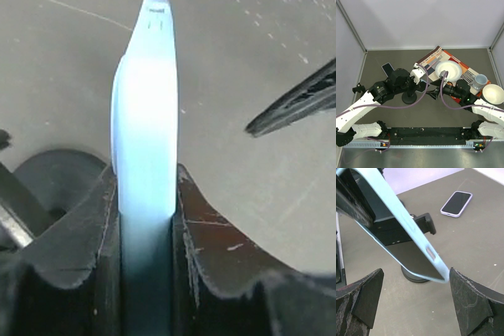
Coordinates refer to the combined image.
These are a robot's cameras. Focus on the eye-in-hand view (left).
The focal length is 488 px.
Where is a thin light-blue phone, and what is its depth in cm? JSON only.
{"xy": [146, 95], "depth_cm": 10.0}
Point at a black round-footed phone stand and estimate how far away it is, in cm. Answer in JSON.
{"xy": [51, 178], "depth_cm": 40.5}
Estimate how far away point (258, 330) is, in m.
0.039
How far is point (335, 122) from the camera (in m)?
0.402
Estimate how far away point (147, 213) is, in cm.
10.3
